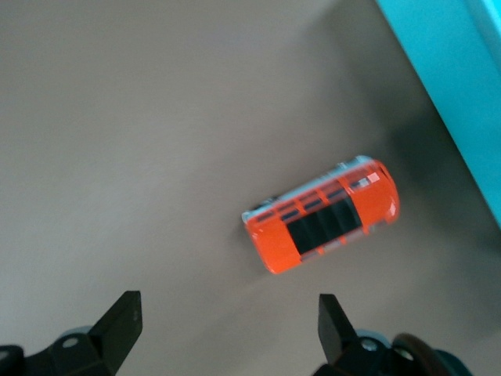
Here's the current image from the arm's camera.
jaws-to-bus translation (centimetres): right by 6.2, up by 3.4, forward by 5.8
